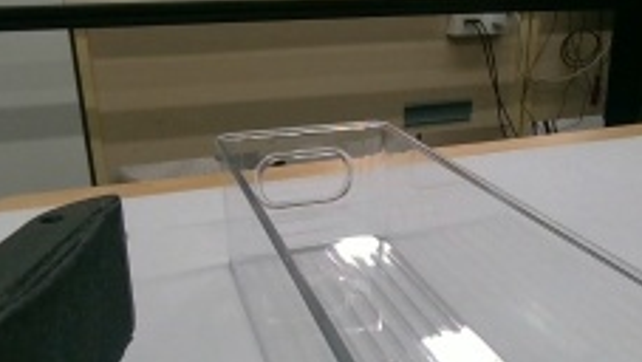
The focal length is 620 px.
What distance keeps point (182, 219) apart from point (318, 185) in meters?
0.113

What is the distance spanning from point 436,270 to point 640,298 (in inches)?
5.42

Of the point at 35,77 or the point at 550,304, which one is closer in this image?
the point at 550,304

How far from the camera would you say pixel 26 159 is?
4.507 feet

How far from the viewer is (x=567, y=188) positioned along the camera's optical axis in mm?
460

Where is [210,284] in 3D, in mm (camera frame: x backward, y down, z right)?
(-337, 56, -60)

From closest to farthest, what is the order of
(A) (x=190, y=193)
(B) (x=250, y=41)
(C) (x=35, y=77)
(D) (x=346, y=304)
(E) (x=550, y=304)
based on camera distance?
(E) (x=550, y=304) < (D) (x=346, y=304) < (A) (x=190, y=193) < (C) (x=35, y=77) < (B) (x=250, y=41)

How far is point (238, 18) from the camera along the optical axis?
113.0cm

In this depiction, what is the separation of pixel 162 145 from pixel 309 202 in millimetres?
1191

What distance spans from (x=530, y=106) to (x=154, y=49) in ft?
3.391

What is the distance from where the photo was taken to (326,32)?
1.516 m

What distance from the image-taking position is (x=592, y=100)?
5.848 ft

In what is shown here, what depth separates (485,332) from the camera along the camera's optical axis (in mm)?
273

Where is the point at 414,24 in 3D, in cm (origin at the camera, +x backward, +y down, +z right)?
(-156.9, -40.4, 24.1)

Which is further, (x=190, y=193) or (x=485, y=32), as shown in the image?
(x=485, y=32)

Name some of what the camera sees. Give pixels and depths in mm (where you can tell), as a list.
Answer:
- clear bin [414, 309]
- wooden desk [315, 55]: 1528 mm

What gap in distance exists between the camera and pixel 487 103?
170.8cm

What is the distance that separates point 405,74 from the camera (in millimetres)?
1615
